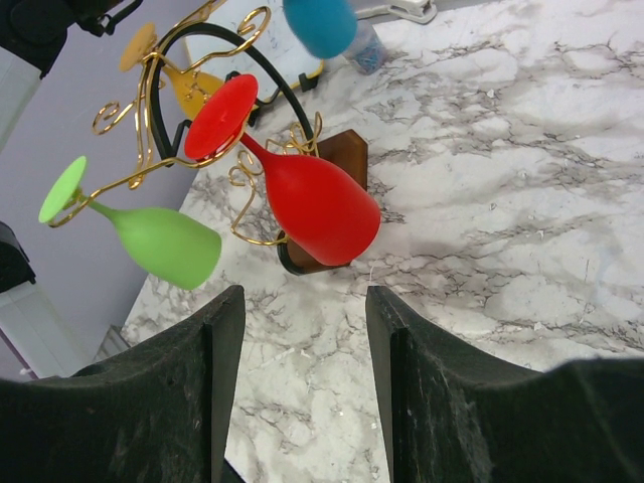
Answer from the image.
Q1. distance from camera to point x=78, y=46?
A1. 69.7 cm

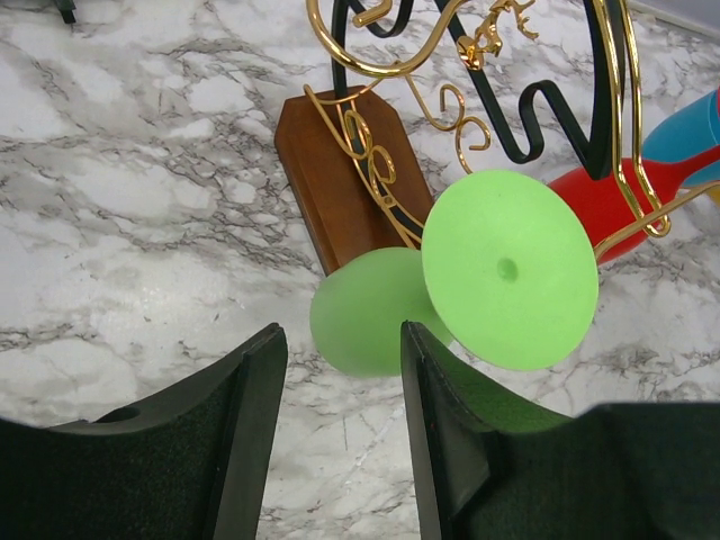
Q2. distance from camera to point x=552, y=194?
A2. 17.1 cm

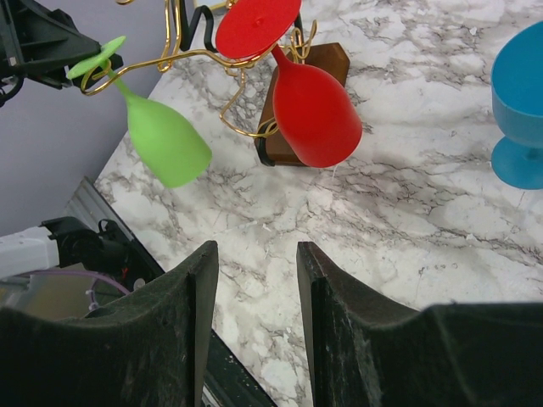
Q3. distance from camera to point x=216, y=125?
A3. 64.2 cm

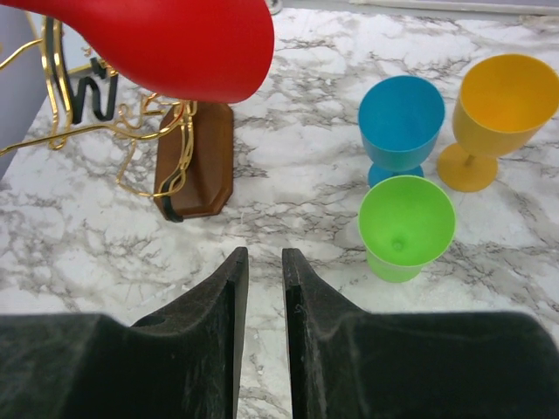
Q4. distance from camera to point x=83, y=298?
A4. 55.4 cm

